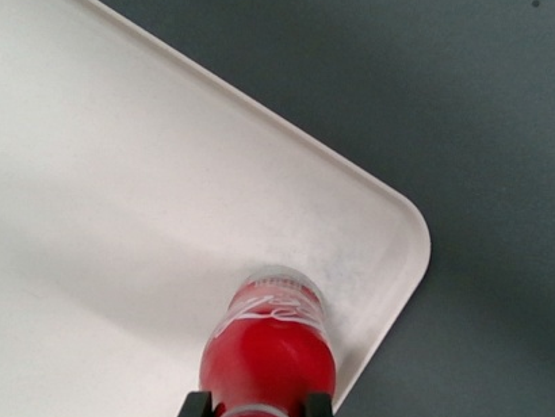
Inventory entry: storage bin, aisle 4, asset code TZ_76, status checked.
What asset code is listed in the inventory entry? The asset code listed is TZ_76.
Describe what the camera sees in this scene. A red container with white script lettering is at the bottom of the view, between two dark gripper tips. Behind it is a pale tray with a raised rim and a rounded corner. The tray rests on a dark grey surface.
Which of the tray @ (48, 188) and the coke bottle @ (265, 352) is the camera farther from? tray
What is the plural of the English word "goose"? The plural of "goose" is "geese".
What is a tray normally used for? Holding or carrying items
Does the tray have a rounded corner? Yes, the tray's visible corner is rounded.
Tell me the distance between the coke bottle @ (265, 352) and the tray @ (48, 188). Answer in centimeters. Digits only. 19.5
